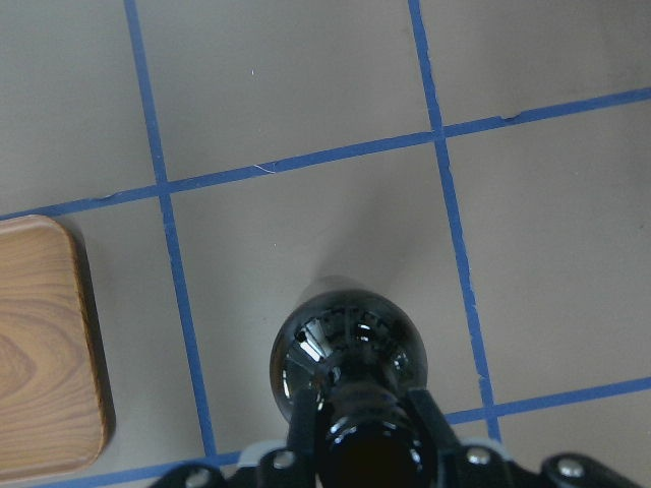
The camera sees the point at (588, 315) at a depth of 15.7 inches.
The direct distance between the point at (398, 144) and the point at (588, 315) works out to 8.5 inches.
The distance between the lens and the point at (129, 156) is 16.4 inches.
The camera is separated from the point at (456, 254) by 15.9 inches.
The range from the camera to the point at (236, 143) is 16.3 inches.
